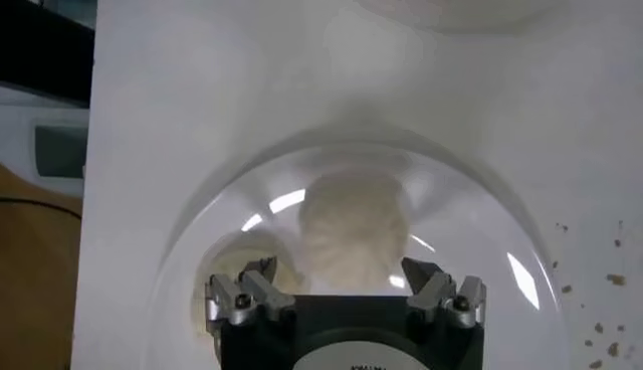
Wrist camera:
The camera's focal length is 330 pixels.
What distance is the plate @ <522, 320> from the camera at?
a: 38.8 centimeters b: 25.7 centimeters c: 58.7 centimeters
b
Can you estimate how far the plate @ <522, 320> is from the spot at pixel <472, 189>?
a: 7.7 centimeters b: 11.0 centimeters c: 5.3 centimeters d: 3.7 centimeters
b
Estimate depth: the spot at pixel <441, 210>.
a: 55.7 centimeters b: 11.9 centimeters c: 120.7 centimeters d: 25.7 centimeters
d
